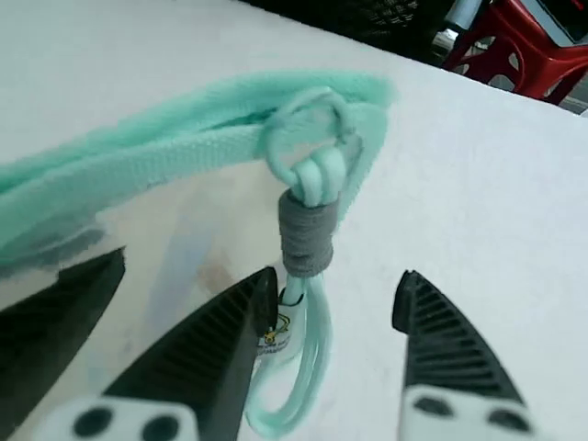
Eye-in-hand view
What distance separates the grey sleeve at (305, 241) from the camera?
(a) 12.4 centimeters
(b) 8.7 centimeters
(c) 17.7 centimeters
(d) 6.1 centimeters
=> a
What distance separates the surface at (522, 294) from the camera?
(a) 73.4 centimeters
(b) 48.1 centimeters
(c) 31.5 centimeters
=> c
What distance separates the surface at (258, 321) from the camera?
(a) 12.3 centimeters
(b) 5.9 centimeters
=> a
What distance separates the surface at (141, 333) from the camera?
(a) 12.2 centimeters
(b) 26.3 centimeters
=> b
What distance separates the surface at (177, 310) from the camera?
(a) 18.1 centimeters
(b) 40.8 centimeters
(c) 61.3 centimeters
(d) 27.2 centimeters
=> d
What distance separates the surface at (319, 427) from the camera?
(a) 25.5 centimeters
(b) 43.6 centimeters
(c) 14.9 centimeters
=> a
